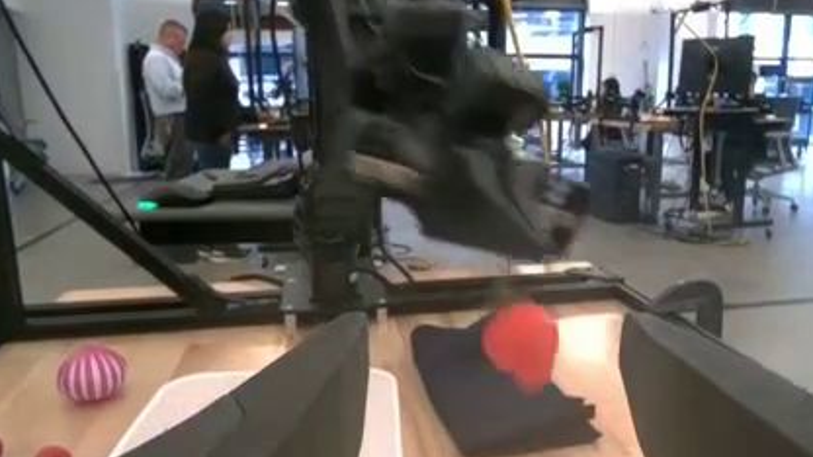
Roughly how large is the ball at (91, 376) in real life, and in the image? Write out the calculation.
Real size ~ 5.1 cm
Edges: (91, 346), (91, 403)
Size in pixels = 403 - 346 = 57 px
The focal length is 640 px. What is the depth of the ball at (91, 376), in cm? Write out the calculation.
Depth = focal length * real size / size in pixels = 640 * 5.1 / 57 = 57.3 cm
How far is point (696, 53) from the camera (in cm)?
467.3
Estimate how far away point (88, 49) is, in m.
5.066
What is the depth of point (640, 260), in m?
4.321
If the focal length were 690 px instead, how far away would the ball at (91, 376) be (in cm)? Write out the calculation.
Depth = focal length * real size / size in pixels = 690 * 5.1 / 57 = 61.7 cm
